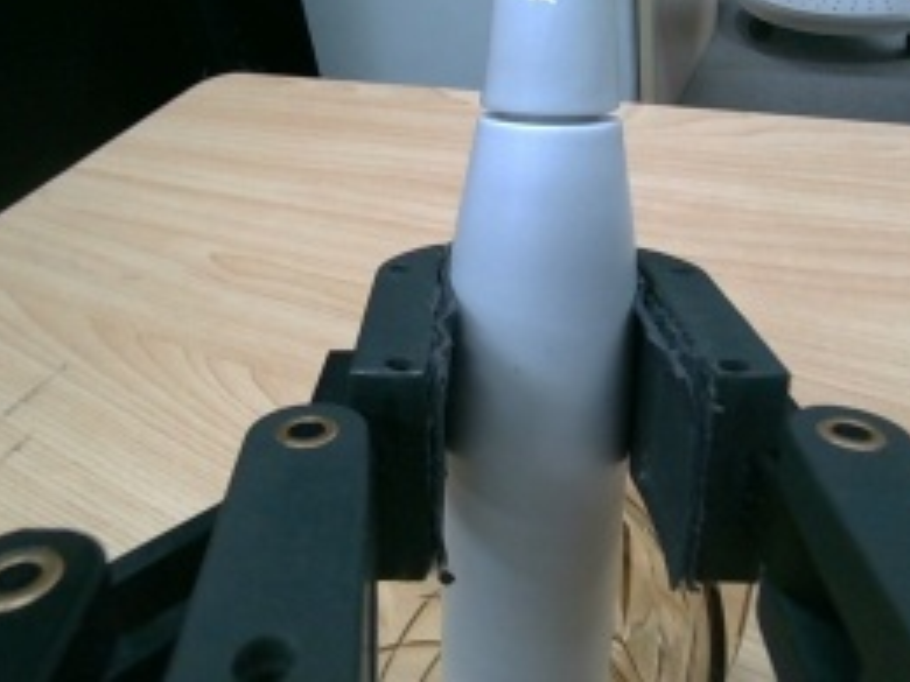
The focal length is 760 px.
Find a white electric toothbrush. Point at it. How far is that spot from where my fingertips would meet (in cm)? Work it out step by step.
Where the fingertips would meet: at (531, 306), depth ≈ 11.2 cm
White electric toothbrush: at (537, 278), depth ≈ 8.7 cm
Forward = object depth - fingertip depth = 8.7 - 11.2 = -2.5 cm
Right of the fingertips ≈ -0.1 cm
Down from the fingertips ≈ -0.5 cm
Straight-line distance = √(forward² + right² + down²) = √((-2.5)² + (-0.1)² + (-0.5)²) = 2.6 cm
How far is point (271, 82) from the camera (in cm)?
51.8
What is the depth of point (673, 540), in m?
0.080
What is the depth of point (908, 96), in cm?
141.6
